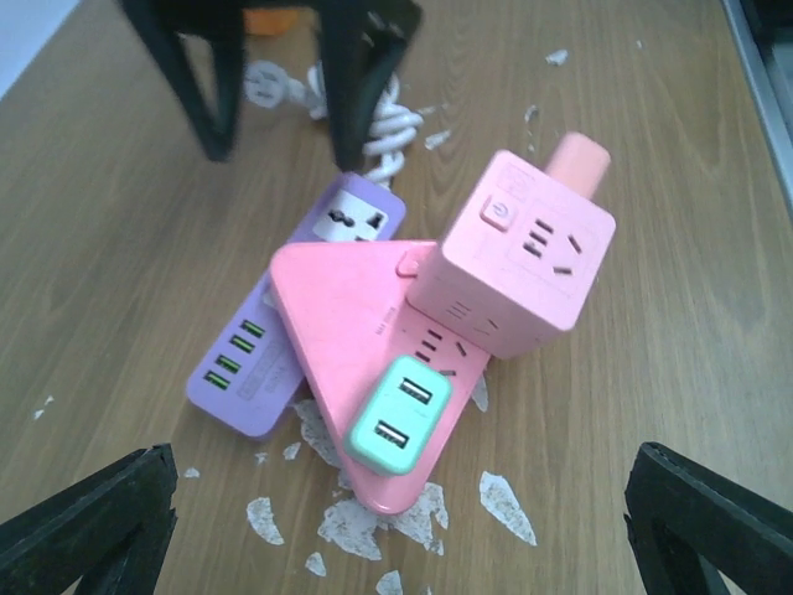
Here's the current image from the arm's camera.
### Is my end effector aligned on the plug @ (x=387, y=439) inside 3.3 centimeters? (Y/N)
N.

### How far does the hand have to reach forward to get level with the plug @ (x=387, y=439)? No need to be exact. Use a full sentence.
In the gripper's forward direction, the gap from the tips to the plug @ (x=387, y=439) measures 6 centimeters.

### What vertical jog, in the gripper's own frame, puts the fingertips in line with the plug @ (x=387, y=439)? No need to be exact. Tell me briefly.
The gripper should go 5 centimeters down.

